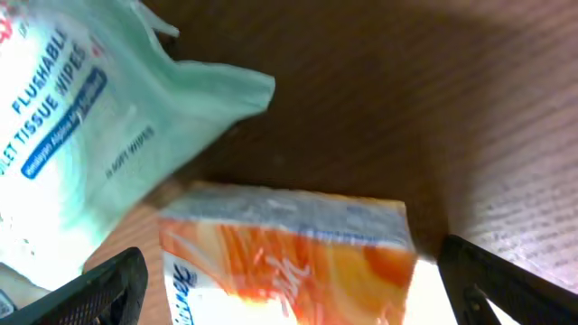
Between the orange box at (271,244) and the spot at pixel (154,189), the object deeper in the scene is the spot at pixel (154,189).
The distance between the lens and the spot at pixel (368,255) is 7.0 centimeters.
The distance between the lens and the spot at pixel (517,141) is 8.2 centimeters.
